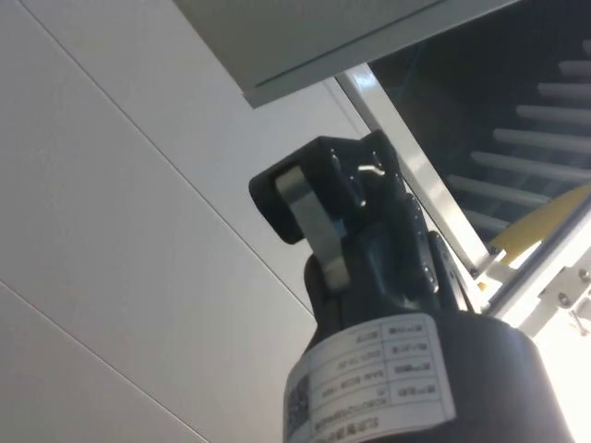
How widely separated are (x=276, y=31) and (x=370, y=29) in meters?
0.069

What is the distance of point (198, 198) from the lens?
124.2cm

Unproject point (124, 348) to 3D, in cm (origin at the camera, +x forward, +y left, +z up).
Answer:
(126.4, 38.7, -26.2)

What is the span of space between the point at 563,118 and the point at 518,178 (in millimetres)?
341

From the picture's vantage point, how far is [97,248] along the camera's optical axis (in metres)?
1.176

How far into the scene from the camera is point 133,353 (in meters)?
1.276

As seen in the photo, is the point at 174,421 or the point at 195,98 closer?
the point at 195,98

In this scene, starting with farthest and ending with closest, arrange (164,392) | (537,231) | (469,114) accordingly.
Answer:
(469,114), (537,231), (164,392)

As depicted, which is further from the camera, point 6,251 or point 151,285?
point 151,285

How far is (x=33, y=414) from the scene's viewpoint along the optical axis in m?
1.218

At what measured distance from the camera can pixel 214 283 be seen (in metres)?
1.317

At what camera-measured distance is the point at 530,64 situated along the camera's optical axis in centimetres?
280.0

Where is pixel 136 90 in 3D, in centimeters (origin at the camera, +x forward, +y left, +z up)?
(112.4, 32.1, 28.0)

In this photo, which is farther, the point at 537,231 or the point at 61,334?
the point at 537,231

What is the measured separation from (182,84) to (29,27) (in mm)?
293

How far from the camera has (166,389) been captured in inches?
52.74

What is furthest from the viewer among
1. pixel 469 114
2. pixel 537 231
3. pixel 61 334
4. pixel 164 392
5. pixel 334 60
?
pixel 469 114

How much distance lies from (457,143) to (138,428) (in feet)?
6.717

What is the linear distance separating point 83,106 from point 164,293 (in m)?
0.435

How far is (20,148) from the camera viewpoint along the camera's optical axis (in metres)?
1.066

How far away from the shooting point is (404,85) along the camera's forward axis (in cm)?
252.0

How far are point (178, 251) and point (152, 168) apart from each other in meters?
0.197

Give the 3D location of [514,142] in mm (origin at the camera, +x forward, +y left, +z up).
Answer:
(2739, -1053, 430)
